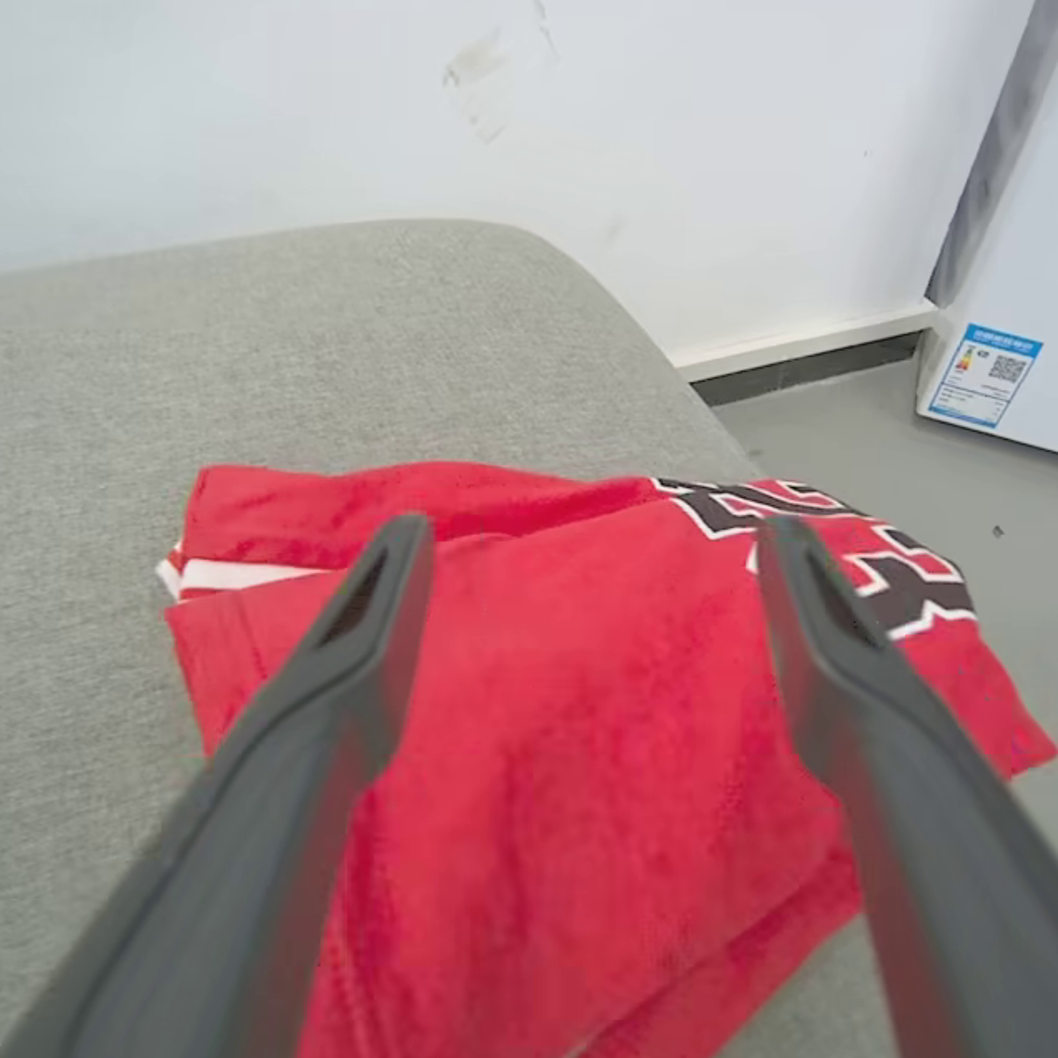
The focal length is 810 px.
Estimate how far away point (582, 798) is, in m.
0.167
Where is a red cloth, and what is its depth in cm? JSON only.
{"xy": [597, 881], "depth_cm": 15.8}
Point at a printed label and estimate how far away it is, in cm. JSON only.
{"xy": [989, 366], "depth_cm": 83.7}
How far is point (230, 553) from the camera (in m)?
0.218
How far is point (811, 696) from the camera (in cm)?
8.3
